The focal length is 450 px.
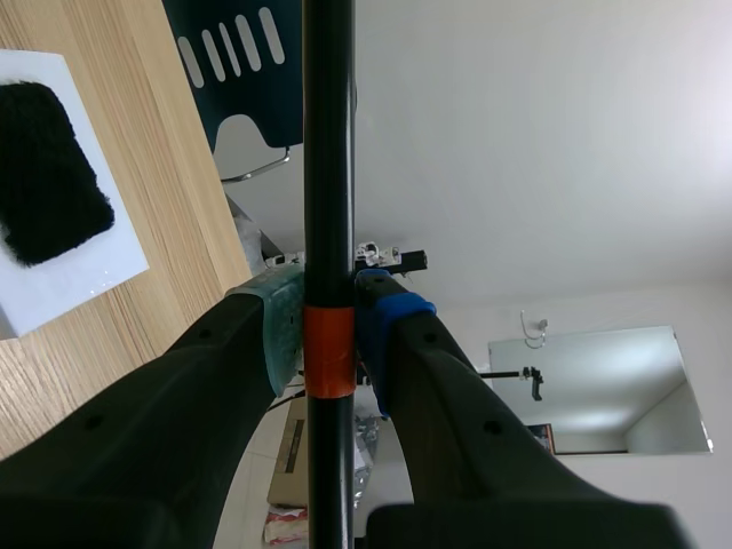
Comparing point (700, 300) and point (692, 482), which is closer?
point (692, 482)

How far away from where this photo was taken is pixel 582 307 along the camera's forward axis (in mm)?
2334

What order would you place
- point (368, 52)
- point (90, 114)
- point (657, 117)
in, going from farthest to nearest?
point (657, 117)
point (368, 52)
point (90, 114)

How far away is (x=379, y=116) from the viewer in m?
1.359

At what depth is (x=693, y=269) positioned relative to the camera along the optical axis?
2103mm

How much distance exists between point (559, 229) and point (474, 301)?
0.693m

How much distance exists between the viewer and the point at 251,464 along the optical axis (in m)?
1.780

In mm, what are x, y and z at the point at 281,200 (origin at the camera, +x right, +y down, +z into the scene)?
(-352, -275, 1726)

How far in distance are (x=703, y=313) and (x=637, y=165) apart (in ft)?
3.692

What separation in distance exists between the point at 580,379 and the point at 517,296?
525mm

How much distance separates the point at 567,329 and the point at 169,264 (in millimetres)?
2238

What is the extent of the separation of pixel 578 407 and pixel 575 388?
0.101 meters

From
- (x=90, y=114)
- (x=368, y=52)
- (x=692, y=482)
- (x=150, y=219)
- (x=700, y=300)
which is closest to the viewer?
(x=90, y=114)

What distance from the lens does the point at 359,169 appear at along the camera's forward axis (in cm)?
155.7

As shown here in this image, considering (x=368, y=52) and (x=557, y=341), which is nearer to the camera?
(x=368, y=52)

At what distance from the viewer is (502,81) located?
1.249m

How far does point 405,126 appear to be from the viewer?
4.559ft

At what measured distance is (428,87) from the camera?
1270 millimetres

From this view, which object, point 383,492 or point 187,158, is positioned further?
point 383,492

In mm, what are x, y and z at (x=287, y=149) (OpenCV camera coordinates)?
(-193, -277, 1009)

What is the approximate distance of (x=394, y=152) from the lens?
1486mm

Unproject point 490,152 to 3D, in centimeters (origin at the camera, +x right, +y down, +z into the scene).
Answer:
(38.8, -39.7, 148.4)

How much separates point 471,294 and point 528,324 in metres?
0.358
